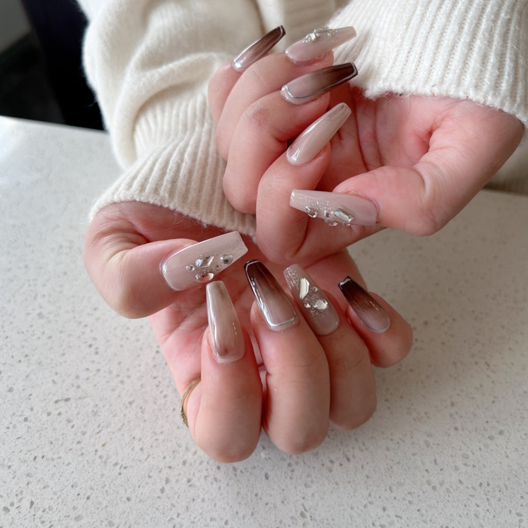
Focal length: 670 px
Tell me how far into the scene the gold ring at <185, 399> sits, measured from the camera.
20.8 centimeters
